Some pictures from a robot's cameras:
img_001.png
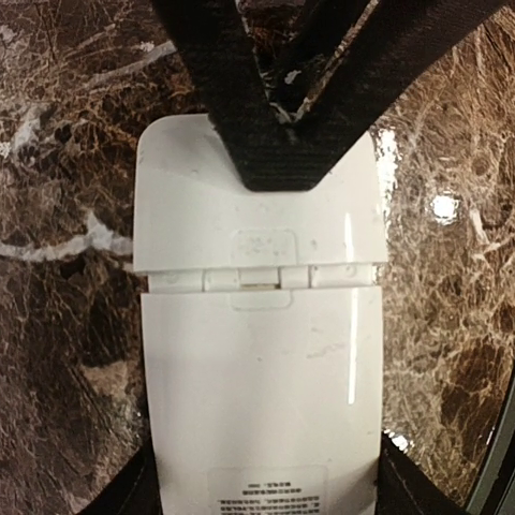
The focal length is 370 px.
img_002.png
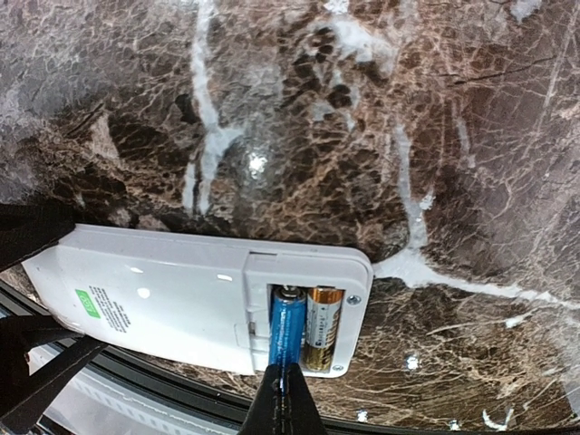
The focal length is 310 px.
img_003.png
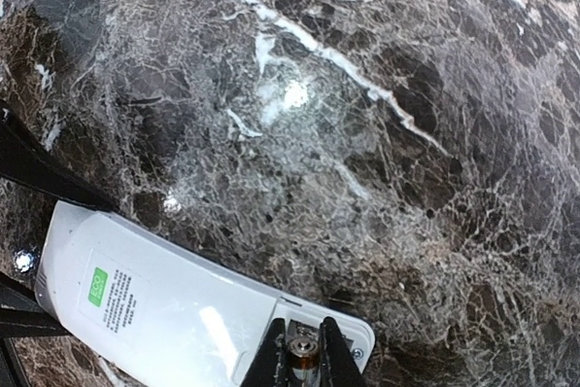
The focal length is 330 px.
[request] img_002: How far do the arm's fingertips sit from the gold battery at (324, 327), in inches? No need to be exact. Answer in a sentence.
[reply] The gold battery at (324, 327) is 1 in away.
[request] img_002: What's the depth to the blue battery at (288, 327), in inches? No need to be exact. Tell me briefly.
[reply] Looks like 3 in.
